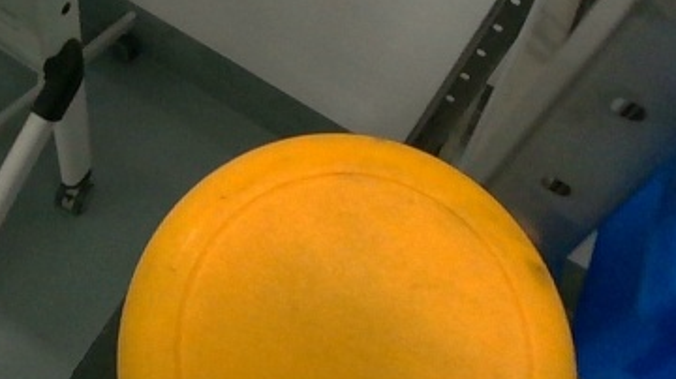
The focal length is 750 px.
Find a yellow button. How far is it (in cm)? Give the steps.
Position in the image: (344, 344)
Edge pixels: (121, 326), (568, 326)
Span in pixels = 568 - 121 = 447 px
Physical span ~ 4.1 cm
Depth = focal length * physical span / span in pixels = 750 * 4.1 / 447 = 6.9 cm
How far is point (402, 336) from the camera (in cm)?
6.5
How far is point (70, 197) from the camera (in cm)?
124.6
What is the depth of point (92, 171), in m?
1.352
